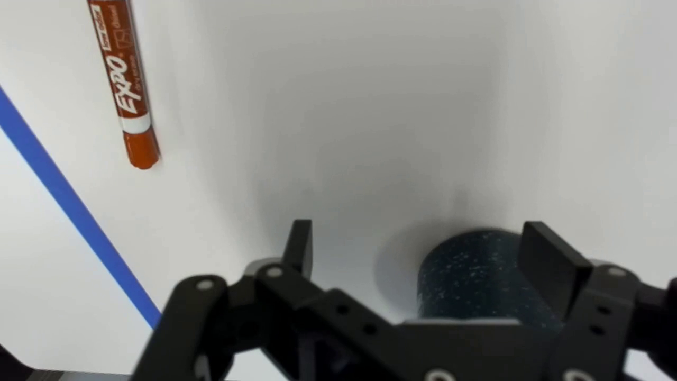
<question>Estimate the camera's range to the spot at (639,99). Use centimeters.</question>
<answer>18.9 centimetres.</answer>
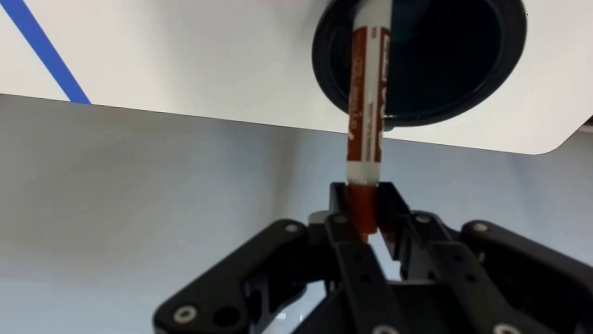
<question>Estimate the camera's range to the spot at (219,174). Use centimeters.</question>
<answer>99.9 centimetres.</answer>
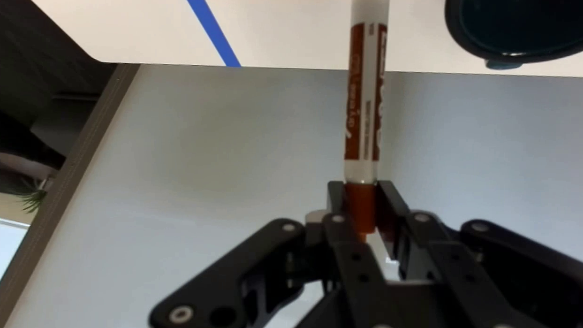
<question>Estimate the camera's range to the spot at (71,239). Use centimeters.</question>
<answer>118.7 centimetres.</answer>
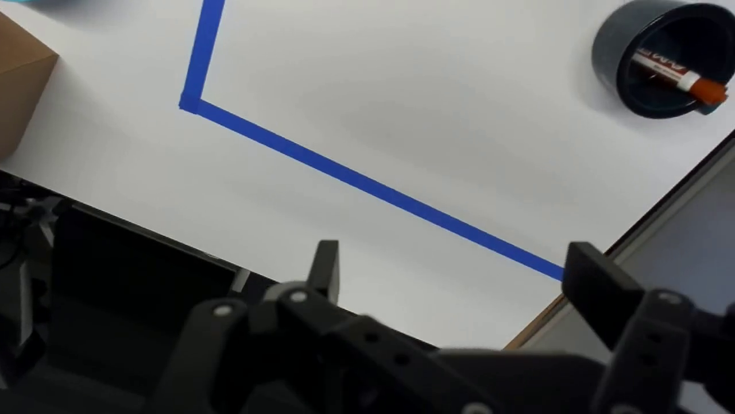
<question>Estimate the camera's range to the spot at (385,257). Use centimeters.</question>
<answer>67.2 centimetres.</answer>
